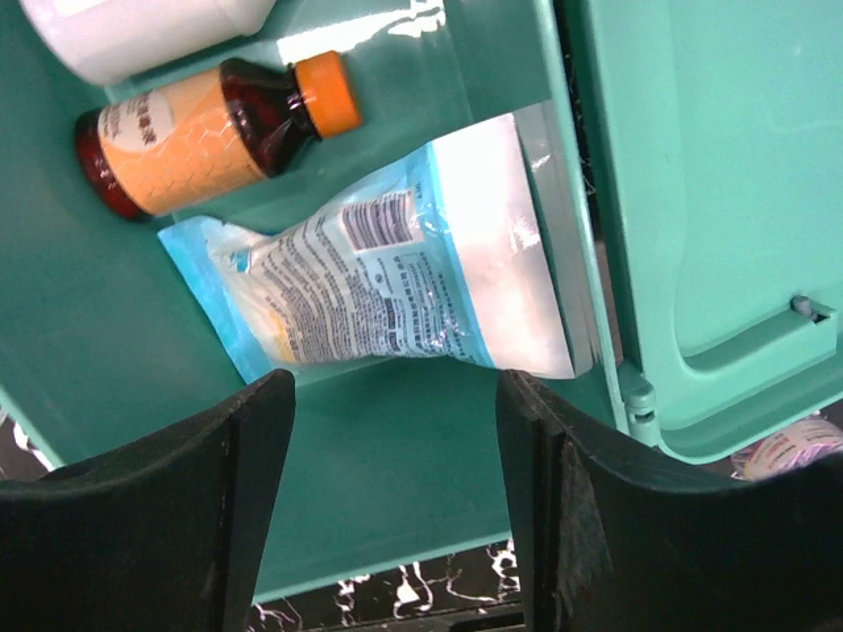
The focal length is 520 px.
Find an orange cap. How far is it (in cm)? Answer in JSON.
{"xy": [328, 94], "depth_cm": 18.6}
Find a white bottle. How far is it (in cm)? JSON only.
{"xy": [145, 26], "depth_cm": 16.7}
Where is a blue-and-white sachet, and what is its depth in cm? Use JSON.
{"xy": [382, 265], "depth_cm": 18.9}
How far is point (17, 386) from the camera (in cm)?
13.7
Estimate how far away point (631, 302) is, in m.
0.140
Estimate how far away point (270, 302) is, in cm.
21.9
